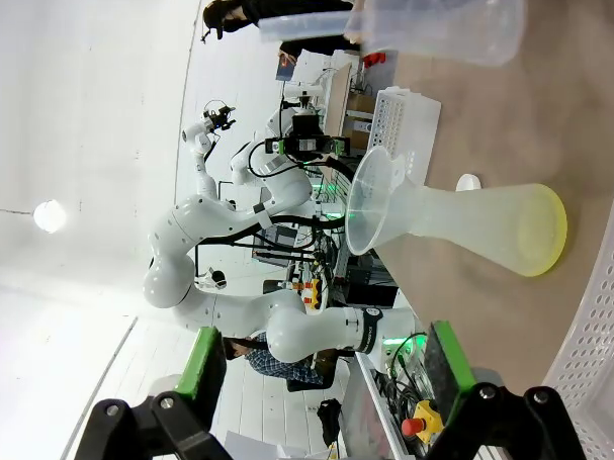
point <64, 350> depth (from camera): 284.8 cm
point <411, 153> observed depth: 68.0 cm
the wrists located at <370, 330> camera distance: 90.8 cm
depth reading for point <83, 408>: 231.0 cm
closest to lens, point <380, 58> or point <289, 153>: Point <289, 153>
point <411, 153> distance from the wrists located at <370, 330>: 46.7 cm
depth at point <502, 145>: 45.3 cm
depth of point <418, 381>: 86.1 cm
